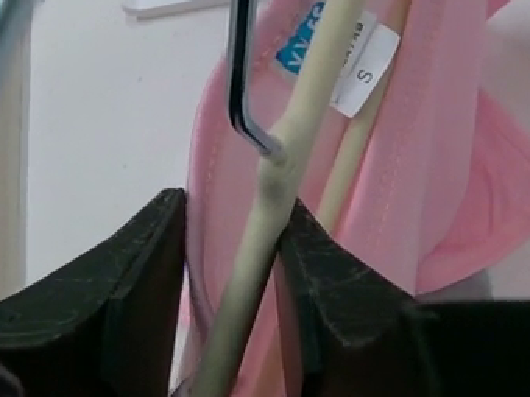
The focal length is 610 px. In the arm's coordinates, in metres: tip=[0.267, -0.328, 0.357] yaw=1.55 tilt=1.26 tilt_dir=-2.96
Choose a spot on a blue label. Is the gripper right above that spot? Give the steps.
Blue label: at (287, 55)
Where the gripper would land: (225, 204)
Offset right in the picture ≈ 0.017 m
Offset up in the picture ≈ 0.036 m
Picture right, in the arm's axes = (cos(yaw), sin(yaw)) = (cos(1.55), sin(1.55)) = (0.021, 1.000)
Picture up, in the arm's axes = (-sin(yaw), cos(yaw)) = (-1.000, 0.021)
Move = offset right × picture right + offset up × picture up = 0.017 × (0.021, 1.000) + 0.036 × (-1.000, 0.021) = (-0.036, 0.018) m
Target = tip + move = (0.267, -0.328) + (-0.036, 0.018) = (0.231, -0.310) m
Distance to move = √((-0.036)² + 0.018²) = 0.040 m
Lined up (within 0.02 m)? 0.040 ≥ 0.02, so no
